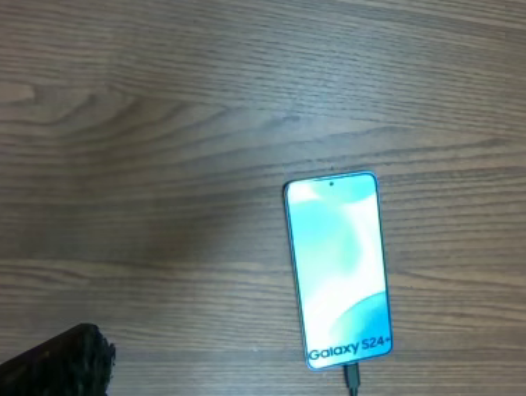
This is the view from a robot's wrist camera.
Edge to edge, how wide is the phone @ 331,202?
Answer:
2.9in
